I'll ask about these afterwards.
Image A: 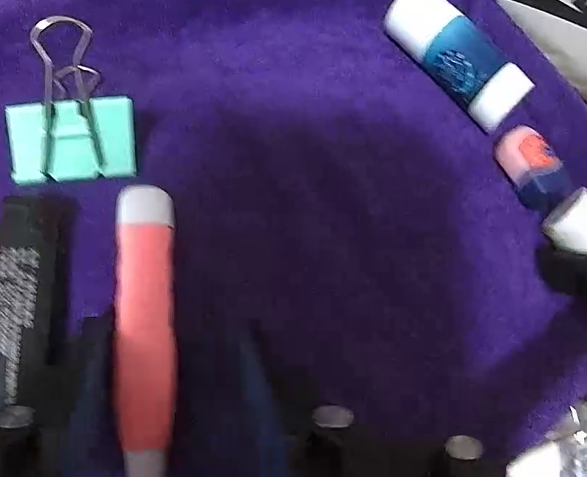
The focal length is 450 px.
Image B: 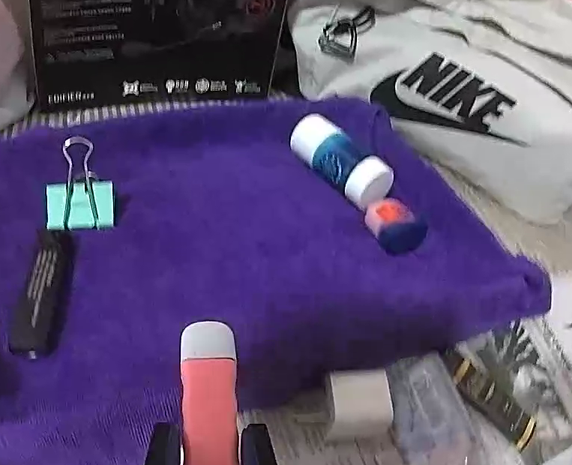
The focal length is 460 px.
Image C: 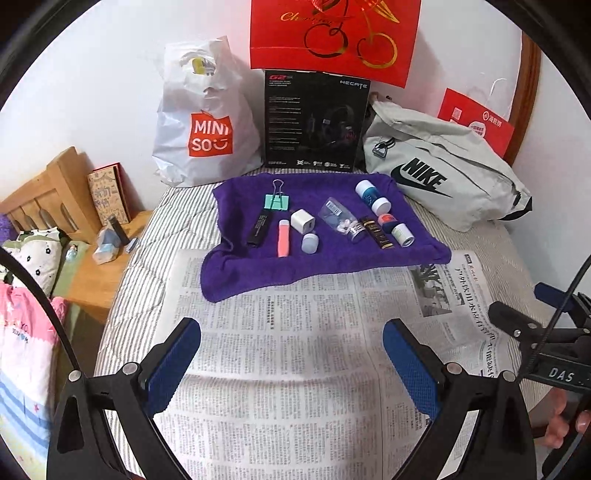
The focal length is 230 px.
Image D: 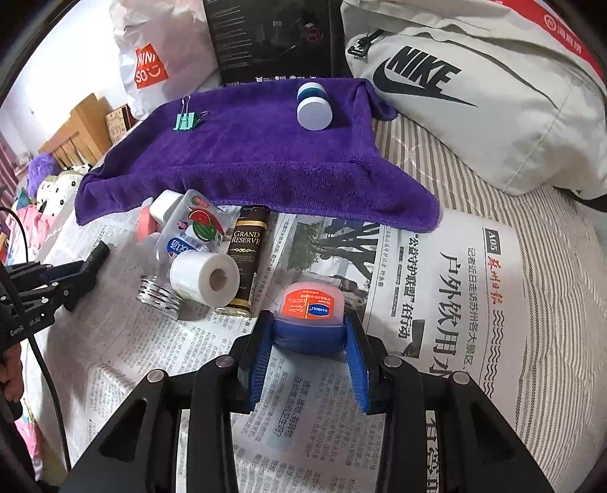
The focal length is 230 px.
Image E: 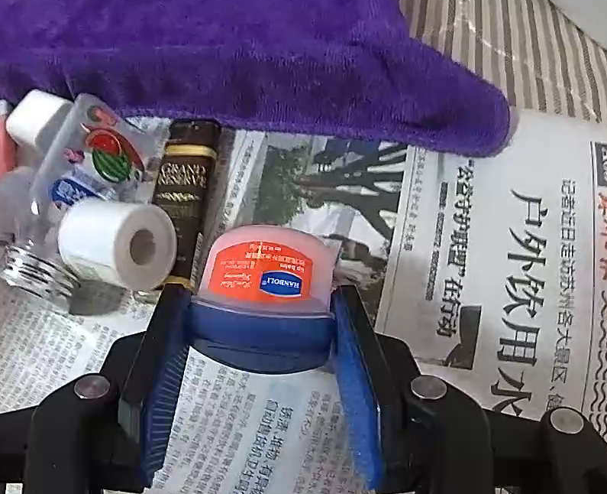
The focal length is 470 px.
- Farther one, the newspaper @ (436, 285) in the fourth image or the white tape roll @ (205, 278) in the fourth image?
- The newspaper
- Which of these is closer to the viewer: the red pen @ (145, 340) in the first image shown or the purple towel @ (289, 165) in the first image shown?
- The red pen
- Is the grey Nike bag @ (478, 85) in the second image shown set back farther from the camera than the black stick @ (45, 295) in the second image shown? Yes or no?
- Yes
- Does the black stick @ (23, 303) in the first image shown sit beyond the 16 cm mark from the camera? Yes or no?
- No
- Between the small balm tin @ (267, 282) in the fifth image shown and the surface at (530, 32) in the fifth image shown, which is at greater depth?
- The surface at (530, 32) in the fifth image shown
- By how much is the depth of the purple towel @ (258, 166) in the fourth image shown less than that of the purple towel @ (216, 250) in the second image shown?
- 12.6 cm
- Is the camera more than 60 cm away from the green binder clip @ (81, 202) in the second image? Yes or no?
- No
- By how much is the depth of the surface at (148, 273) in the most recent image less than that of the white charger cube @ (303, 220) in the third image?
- 19.9 cm
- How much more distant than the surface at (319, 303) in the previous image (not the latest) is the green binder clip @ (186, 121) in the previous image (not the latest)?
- 14.2 cm
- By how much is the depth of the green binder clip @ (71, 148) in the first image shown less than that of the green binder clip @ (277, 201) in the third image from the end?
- 26.6 cm
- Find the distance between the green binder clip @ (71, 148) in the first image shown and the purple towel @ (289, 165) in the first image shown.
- 7.8 cm
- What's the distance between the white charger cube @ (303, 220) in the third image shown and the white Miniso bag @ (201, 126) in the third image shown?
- 25.7 cm
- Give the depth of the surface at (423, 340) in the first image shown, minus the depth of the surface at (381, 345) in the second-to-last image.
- 6.3 cm
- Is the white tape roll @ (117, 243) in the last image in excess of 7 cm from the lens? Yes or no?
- Yes
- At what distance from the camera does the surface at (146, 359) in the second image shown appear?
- 20.7 cm
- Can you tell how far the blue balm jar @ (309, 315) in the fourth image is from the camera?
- 10.8 cm
